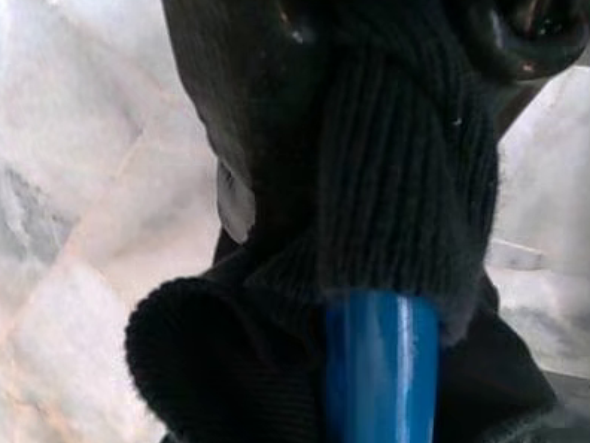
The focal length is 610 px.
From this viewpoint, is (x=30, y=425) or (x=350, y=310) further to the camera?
(x=30, y=425)

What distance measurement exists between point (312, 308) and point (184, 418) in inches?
0.85

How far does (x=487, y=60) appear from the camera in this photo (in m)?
0.06

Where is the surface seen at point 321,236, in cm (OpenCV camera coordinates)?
(0.3, 0.2, 6.2)

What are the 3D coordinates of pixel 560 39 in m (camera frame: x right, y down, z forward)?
(0.029, -0.020, 0.066)

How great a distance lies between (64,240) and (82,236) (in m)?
0.02

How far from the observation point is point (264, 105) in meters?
0.06

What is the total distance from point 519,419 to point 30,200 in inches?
29.03

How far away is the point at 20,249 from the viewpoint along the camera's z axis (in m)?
0.75

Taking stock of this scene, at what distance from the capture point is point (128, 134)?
74.4cm

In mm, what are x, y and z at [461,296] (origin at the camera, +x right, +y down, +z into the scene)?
(18, 8, 63)

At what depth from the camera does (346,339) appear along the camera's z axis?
0.07 meters

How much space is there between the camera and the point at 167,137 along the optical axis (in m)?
0.75

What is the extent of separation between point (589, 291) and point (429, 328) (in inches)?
38.92

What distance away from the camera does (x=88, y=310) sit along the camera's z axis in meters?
0.78

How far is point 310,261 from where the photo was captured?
0.07m

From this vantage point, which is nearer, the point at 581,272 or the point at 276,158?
the point at 276,158

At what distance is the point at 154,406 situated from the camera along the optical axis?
0.08 metres

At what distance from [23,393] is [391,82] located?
0.85 metres

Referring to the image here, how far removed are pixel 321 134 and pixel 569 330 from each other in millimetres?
989

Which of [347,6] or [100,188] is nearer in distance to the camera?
[347,6]
